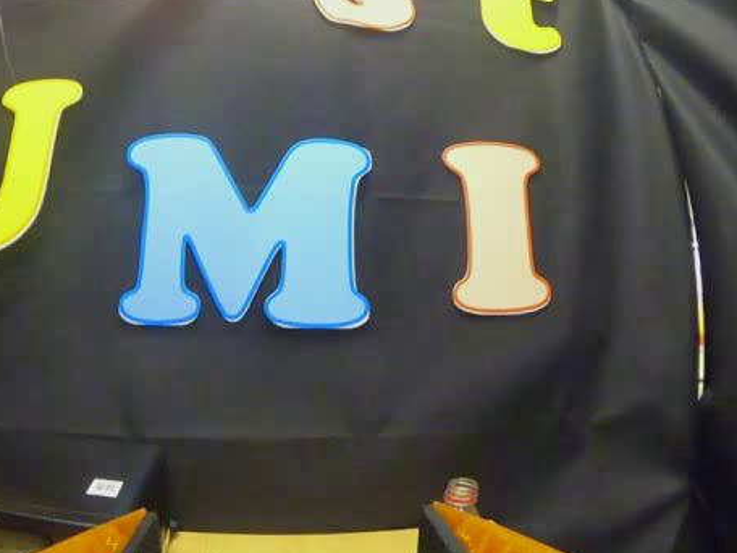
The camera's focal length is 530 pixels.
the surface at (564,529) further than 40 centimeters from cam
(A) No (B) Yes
(B) Yes
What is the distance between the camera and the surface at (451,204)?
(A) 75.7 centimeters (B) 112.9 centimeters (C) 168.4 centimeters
(A) 75.7 centimeters
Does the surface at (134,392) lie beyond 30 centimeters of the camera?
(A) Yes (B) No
(A) Yes
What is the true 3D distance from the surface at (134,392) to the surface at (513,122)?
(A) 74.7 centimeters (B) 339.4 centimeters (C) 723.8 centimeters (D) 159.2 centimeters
(A) 74.7 centimeters
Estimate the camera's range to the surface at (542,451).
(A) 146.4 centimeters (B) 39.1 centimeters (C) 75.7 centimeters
(C) 75.7 centimeters
